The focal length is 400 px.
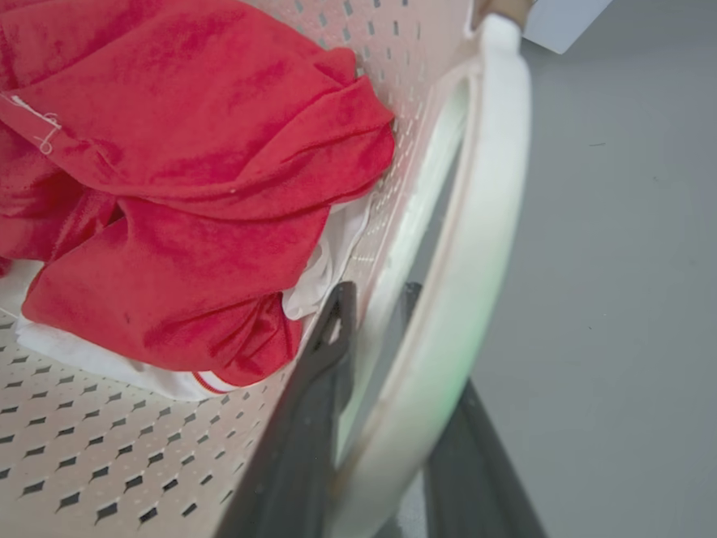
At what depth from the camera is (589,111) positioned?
17.34 inches

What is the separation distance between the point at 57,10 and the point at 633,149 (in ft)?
1.707

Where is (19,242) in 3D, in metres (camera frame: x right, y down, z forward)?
(-0.189, -0.015, 0.223)

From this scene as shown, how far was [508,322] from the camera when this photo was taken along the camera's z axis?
417 millimetres

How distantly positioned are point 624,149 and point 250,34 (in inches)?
16.57

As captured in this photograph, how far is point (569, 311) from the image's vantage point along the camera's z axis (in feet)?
1.378

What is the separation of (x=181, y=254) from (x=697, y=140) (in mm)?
548

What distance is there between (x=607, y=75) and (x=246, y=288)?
0.475 m

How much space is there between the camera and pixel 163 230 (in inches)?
8.37

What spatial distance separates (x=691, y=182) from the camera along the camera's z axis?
429mm

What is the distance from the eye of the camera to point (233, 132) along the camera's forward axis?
0.208 meters

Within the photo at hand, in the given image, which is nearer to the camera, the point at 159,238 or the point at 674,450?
the point at 159,238

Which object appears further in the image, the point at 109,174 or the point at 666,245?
the point at 666,245

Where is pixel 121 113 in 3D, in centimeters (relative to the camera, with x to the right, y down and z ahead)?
(-12.4, -8.2, 21.0)

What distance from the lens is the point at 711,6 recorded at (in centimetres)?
44.3

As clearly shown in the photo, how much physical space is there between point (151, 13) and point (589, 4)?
0.362 m

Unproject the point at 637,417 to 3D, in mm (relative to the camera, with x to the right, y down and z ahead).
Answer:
(290, 154, 396)

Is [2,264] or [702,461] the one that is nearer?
[2,264]

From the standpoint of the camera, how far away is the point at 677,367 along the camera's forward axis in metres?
0.406

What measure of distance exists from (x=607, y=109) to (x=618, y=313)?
0.231 meters

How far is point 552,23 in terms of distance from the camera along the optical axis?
38.2 centimetres
